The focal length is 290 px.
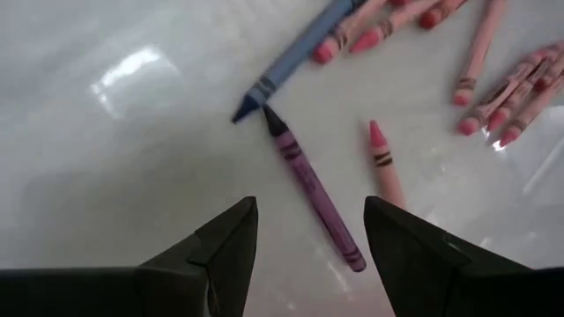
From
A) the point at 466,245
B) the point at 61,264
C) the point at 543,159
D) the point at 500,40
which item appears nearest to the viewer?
the point at 466,245

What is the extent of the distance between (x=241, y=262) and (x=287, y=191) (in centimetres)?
4.8

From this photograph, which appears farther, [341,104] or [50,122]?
[341,104]

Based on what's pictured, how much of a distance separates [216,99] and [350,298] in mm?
113

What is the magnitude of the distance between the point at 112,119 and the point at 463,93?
18.5cm

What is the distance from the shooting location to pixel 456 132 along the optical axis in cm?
17.5

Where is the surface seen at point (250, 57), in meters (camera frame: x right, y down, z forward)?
(-0.014, -0.043, 0.117)

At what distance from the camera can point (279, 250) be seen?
12.2 cm

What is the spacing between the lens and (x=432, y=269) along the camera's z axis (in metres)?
0.065

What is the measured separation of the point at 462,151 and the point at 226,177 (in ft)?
0.493

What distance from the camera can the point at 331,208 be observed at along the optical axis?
13.3cm

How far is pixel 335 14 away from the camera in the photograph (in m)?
0.131

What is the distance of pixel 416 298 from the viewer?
0.235 ft

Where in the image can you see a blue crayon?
(295, 48)

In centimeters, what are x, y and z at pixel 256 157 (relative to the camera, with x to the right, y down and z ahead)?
(-1.1, -0.2, 11.9)

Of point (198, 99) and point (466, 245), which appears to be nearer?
point (466, 245)

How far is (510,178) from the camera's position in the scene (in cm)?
20.4

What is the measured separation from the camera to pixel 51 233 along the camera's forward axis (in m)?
0.087
